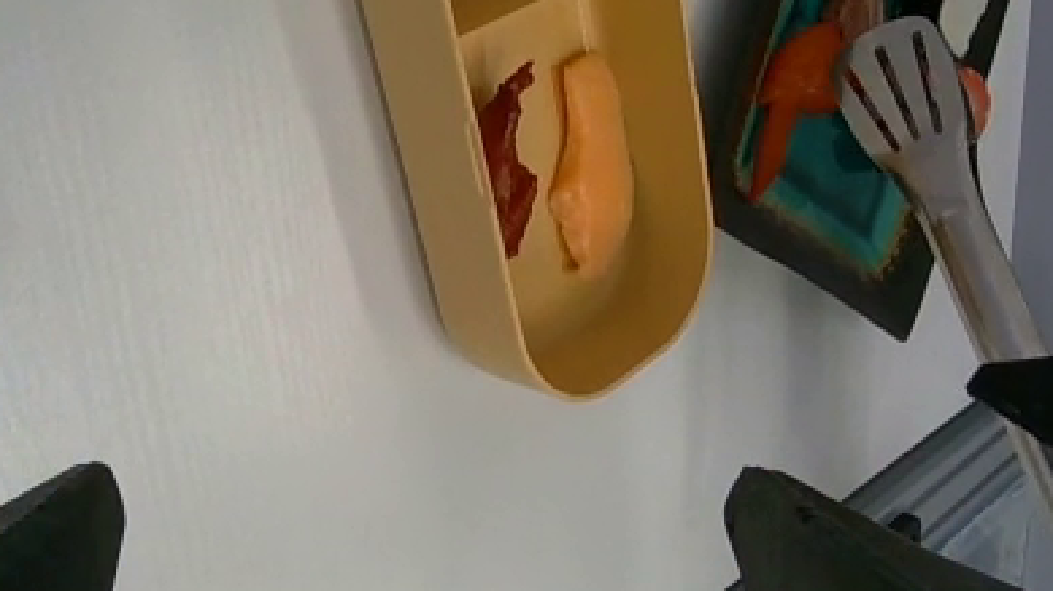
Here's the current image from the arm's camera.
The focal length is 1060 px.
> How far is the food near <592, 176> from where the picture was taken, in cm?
37 cm
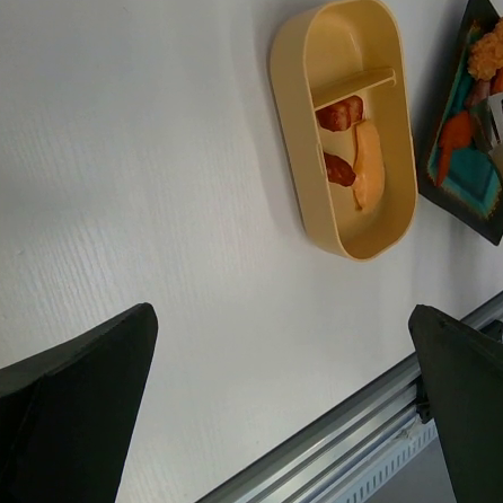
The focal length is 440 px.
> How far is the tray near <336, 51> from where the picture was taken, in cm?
34 cm
